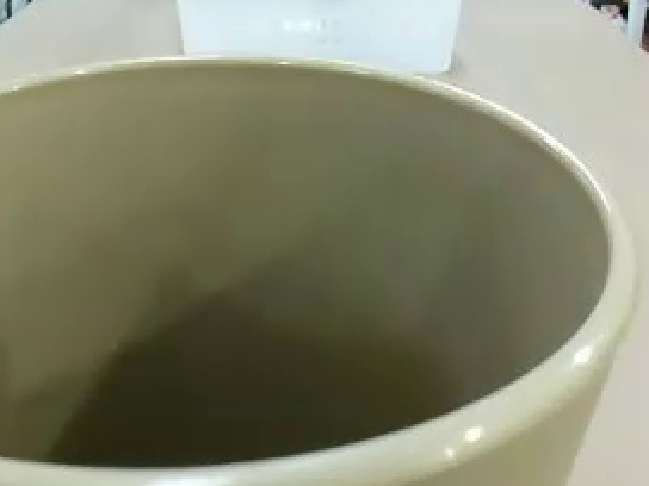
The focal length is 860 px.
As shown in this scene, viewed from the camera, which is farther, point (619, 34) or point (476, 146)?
point (619, 34)

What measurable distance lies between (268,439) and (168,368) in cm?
2.1

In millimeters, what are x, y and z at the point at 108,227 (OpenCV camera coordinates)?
(-30, -2, 117)

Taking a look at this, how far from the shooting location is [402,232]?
0.115 meters

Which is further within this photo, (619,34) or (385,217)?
(619,34)

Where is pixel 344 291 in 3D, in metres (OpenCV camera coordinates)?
(0.003, 0.007, 0.123)

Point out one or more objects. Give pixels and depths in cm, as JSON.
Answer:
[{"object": "cup", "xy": [194, 425], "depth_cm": 13.5}]

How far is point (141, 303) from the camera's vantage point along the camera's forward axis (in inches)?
4.88

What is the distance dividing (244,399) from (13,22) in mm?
731

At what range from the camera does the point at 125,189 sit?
0.116 metres

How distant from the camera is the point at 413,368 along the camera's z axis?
121 mm

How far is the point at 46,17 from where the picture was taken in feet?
2.550

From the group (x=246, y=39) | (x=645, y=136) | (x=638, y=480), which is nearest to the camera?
(x=638, y=480)

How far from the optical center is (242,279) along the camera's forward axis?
12.6 centimetres

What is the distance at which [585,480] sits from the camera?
26.8 cm

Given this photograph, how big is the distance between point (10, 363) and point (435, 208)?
2.44 inches

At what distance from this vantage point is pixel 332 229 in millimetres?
120

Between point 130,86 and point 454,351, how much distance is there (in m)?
0.055
